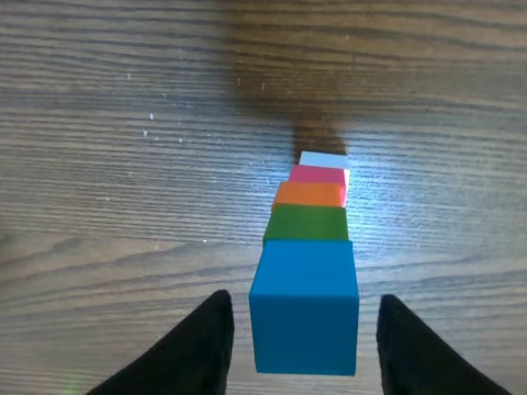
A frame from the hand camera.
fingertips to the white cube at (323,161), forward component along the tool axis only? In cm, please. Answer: About 10.9 cm
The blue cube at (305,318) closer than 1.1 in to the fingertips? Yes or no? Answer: Yes
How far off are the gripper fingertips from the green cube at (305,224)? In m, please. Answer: About 0.029 m
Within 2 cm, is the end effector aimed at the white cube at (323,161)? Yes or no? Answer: Yes
